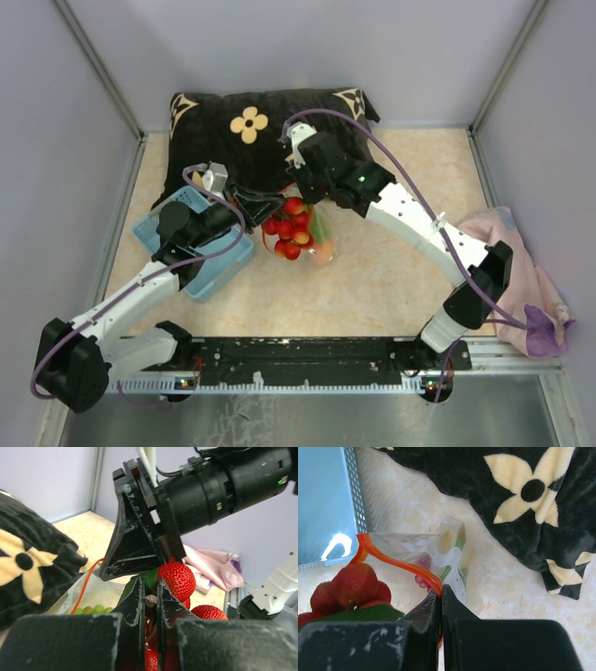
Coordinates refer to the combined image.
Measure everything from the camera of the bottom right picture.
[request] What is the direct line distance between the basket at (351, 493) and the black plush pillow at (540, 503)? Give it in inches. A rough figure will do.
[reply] 12 in
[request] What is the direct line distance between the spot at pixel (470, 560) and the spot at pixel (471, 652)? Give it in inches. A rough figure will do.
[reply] 15 in
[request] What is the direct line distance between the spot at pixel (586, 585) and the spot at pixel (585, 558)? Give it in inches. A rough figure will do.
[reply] 4 in
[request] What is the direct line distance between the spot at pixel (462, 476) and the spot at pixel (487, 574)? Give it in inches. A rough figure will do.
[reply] 8 in
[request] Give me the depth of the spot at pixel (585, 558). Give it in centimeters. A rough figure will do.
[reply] 34 cm
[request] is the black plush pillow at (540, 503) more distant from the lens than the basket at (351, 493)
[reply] no
